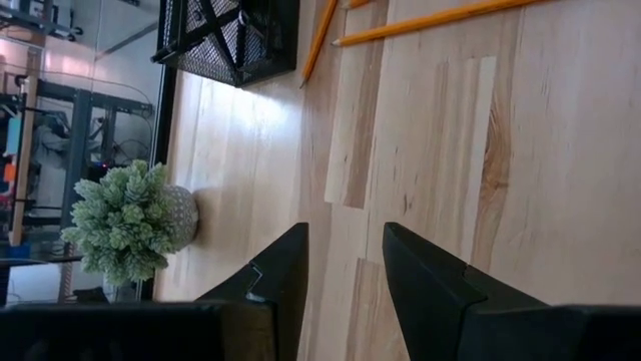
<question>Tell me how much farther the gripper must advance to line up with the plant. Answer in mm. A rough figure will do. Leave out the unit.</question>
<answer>219</answer>
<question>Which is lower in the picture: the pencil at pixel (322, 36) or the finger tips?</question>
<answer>the finger tips</answer>
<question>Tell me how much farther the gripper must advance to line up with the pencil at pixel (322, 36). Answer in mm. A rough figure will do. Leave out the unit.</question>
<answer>236</answer>
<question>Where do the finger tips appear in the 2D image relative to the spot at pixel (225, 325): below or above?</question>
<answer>above</answer>
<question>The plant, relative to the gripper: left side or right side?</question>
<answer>left</answer>
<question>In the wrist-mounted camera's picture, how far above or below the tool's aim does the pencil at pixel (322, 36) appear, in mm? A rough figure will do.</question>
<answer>up by 81</answer>
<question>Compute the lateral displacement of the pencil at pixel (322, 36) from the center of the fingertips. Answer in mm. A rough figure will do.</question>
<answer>left by 12</answer>
